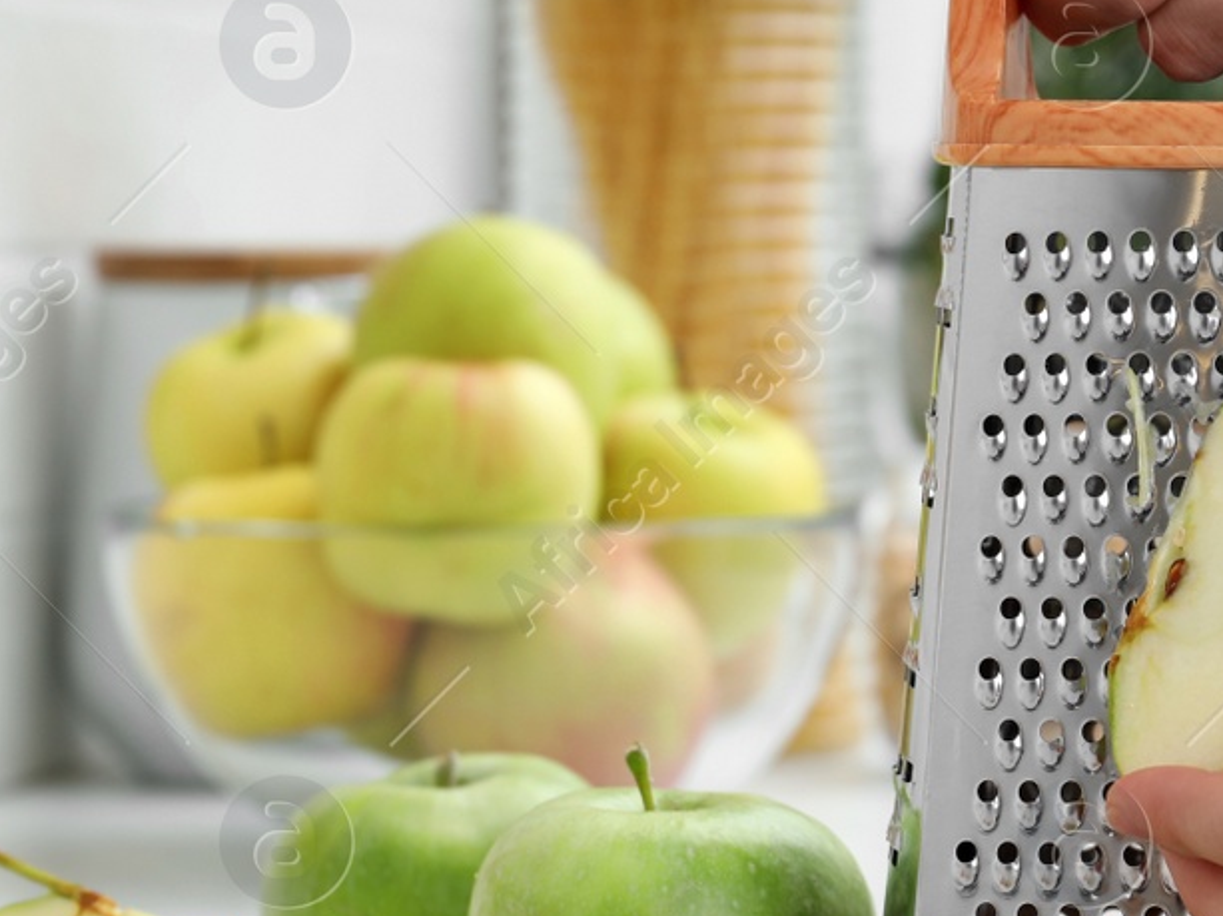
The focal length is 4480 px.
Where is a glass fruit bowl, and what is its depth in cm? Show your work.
Position in the image: (487, 641)
Edges: (128, 641), (838, 641)
Size in the image = 838 − 128 = 710 px
True size ≈ 19.5 cm
Distance = focal length × true size / size in the image = 4480 × 19.5 / 710 = 123.0 cm
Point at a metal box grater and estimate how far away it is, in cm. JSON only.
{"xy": [1074, 561], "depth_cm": 83.8}
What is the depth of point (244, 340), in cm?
131.2
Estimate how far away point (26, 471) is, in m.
1.376
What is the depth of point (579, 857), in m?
0.873
